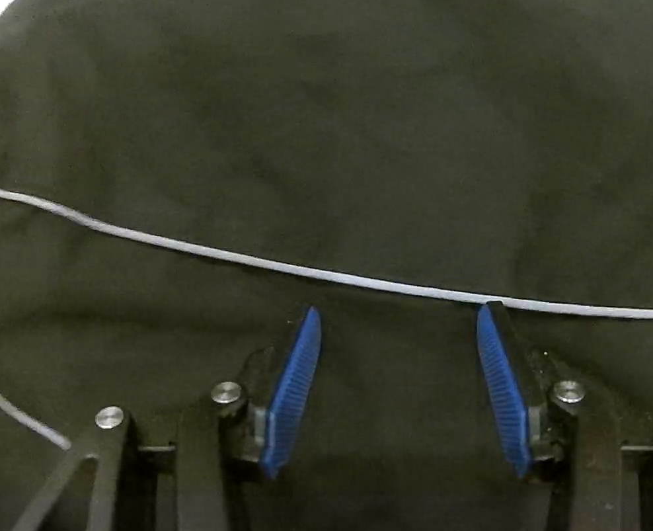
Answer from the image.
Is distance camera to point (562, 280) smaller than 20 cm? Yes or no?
yes
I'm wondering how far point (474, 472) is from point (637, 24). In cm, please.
20.9 cm
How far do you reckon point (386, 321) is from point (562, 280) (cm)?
6.3 cm
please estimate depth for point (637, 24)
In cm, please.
12.5 cm
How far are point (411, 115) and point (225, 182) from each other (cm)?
7.4 cm
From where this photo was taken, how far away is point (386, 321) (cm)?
13.1 cm
